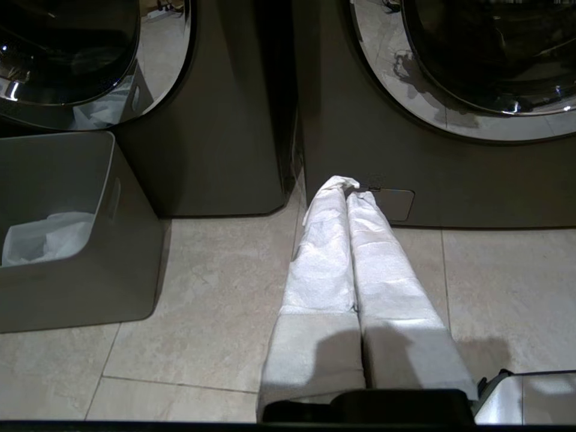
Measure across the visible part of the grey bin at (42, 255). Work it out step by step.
Physical span ≈ 37.5 cm
Endpoints: (33, 136), (48, 328)
Apparent span = √((48 − 33)² + (328 − 136)²) = 193 px
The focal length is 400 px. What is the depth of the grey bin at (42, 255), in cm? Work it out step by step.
Distance from the camera = focal length × physical span / apparent span = 400 × 37.5 / 193 = 77.7 cm
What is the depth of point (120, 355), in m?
0.789
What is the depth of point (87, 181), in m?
0.786
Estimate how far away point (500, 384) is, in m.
0.497
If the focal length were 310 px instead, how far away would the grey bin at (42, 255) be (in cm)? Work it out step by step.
Distance from the camera = focal length × physical span / apparent span = 310 × 37.5 / 193 = 60.2 cm
